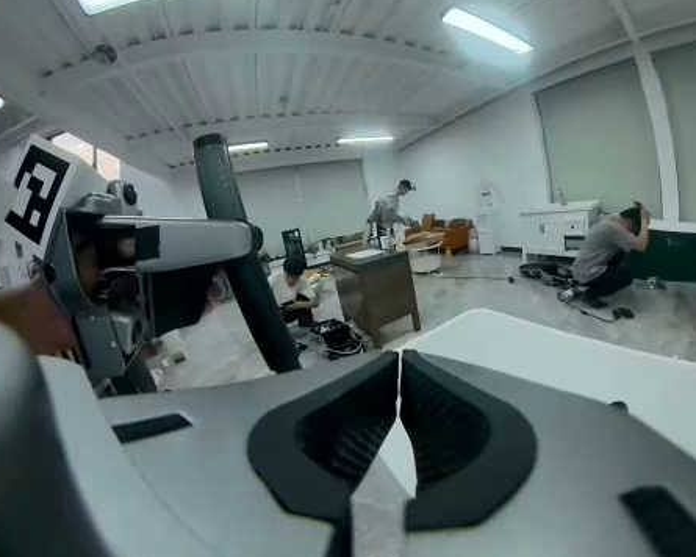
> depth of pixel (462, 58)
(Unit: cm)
189cm
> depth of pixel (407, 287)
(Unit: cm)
193cm
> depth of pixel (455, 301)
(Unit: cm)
247cm
